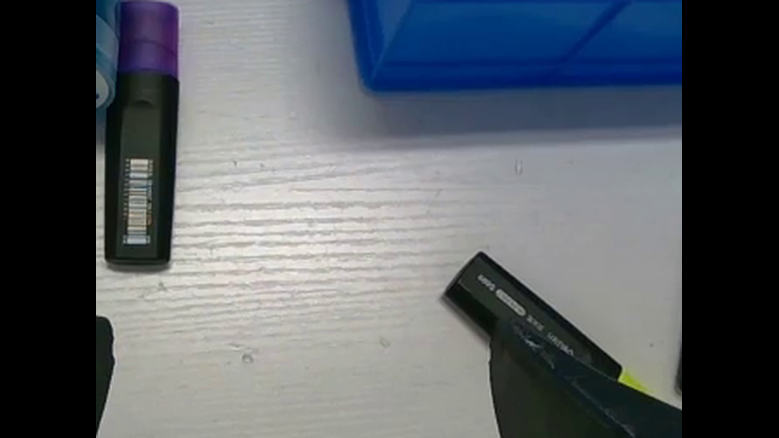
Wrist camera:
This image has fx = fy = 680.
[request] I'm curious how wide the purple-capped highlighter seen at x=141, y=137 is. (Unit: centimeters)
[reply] 2.6 centimetres
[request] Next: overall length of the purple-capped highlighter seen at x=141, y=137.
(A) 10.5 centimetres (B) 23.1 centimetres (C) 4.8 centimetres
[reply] A
